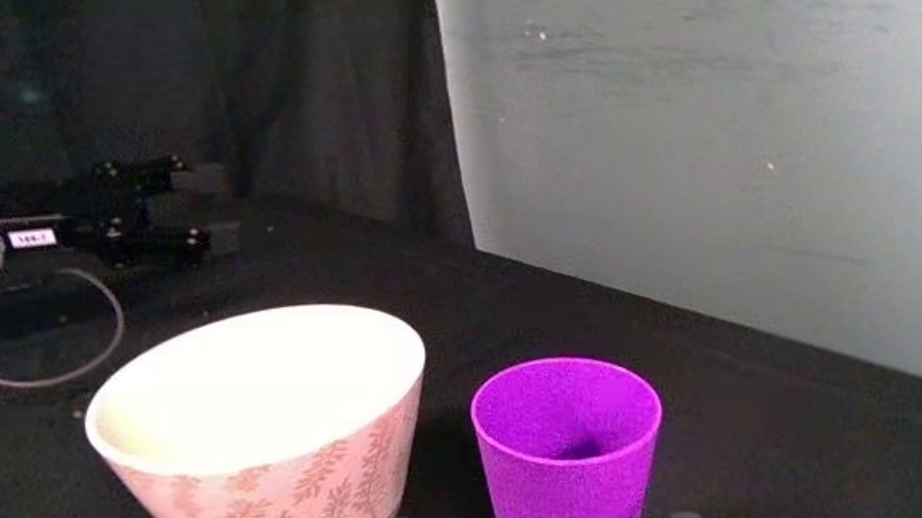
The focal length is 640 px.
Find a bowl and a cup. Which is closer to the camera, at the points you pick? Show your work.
Bowl: at (258, 431), depth ≈ 32.1 cm
Cup: at (565, 480), depth ≈ 19.2 cm
Compare the depths: 19.2 < 32.1
Closer: cup
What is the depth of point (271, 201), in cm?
83.8
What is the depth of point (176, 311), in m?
0.54
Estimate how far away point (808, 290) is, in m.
0.69
